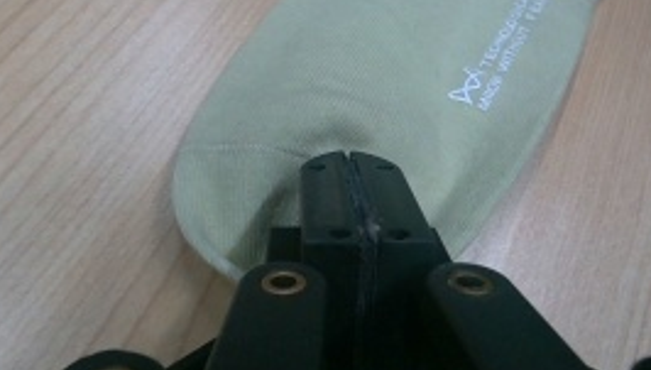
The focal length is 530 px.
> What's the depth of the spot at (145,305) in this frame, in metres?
The camera is 0.100 m from the spot at (145,305).
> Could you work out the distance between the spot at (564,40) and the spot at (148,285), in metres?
roughly 0.126 m
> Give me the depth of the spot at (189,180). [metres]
Roughly 0.103 m.
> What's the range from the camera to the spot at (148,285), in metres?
I'd say 0.101 m.
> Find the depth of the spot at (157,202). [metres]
Maybe 0.109 m.
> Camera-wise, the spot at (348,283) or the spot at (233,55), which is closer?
The spot at (348,283) is the nearer one.
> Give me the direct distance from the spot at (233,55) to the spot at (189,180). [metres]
Estimated: 0.040 m.
